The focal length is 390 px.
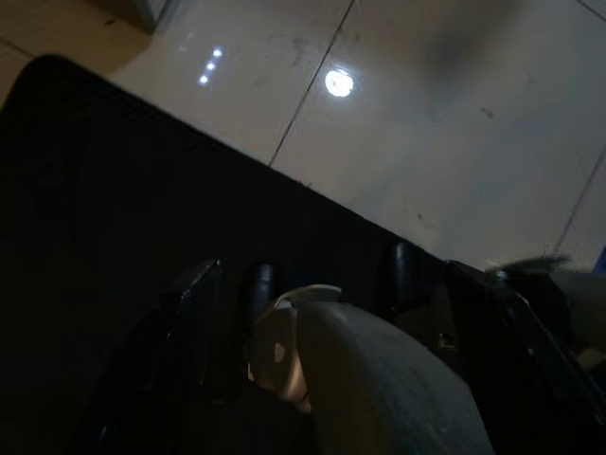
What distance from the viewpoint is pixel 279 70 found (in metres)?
0.64

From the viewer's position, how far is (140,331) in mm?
76

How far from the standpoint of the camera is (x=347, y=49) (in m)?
0.64

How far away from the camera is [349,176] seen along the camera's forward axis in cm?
67.1

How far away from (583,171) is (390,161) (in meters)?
0.40

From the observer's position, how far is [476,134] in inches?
27.26

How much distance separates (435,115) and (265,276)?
40.4 centimetres

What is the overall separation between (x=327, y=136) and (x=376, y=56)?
0.521 feet

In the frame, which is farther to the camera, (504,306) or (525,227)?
(525,227)

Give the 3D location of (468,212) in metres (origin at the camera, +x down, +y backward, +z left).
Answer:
(-0.026, -0.720, -0.302)

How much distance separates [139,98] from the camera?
610 millimetres

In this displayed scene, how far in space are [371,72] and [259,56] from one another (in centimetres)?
18.9

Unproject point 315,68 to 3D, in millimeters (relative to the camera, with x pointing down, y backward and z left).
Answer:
(-265, -647, -16)

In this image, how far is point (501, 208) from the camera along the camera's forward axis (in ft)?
2.39

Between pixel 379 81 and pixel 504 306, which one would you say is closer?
pixel 504 306

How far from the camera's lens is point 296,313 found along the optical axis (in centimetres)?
28.2

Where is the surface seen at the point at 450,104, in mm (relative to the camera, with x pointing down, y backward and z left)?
(-214, -676, -253)

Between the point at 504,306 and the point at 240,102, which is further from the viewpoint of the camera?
the point at 240,102

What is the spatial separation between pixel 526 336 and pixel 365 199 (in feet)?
2.02

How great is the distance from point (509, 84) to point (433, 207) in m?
0.26

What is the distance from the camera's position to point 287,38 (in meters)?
0.63
